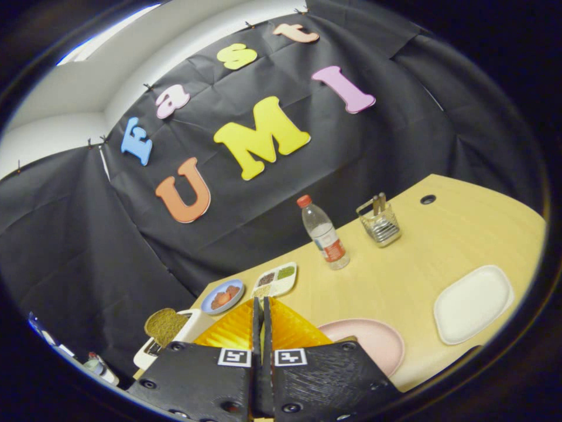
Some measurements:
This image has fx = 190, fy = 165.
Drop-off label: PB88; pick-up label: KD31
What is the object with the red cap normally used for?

Holding drinks

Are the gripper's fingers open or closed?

Closed, or very nearly so

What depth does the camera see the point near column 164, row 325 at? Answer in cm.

22.0 cm.

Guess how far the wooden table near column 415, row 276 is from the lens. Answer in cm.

28.3 cm.

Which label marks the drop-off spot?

The drop-off spot is labelled PB88.

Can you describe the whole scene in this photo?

A gripper with black and orange fingers reaches toward a light wooden table holding a bottle, a metal utensil holder and several plates and trays. Behind the table hangs dark fabric decorated with large colourful letters. The view is tilted and has the rounded, dark-edged look of a fisheye lens.

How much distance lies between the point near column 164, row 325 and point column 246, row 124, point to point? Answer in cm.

87.2 cm.

